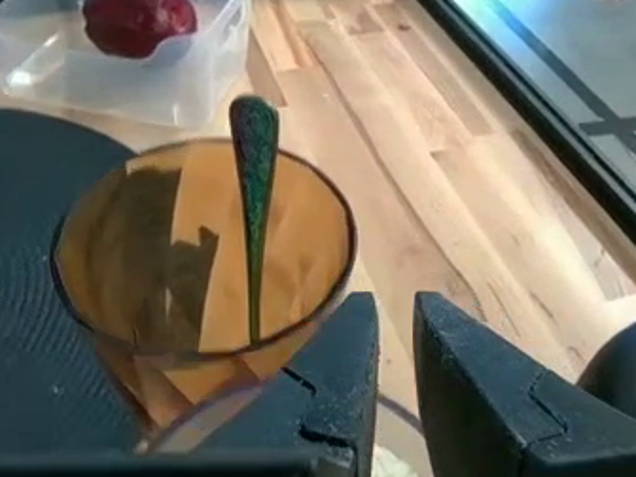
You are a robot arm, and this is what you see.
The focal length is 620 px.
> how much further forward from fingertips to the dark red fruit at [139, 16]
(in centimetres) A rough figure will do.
That'd be 40 centimetres.
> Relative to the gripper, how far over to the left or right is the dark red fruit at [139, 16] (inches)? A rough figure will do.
7 inches to the left or so.
